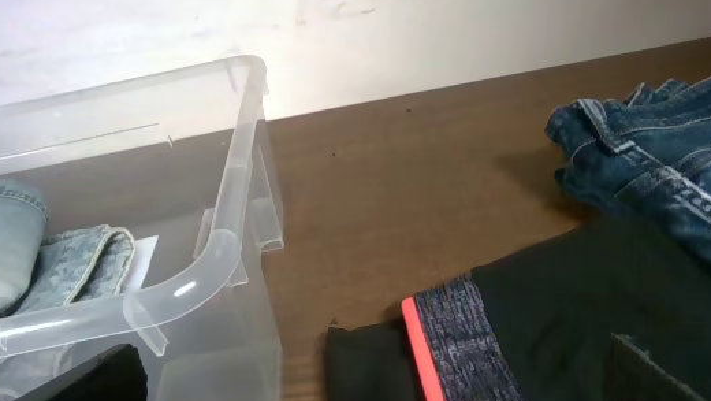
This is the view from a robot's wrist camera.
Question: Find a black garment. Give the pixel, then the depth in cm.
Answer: (536,357), 21.6 centimeters

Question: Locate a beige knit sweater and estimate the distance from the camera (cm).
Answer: I can't spot any beige knit sweater.

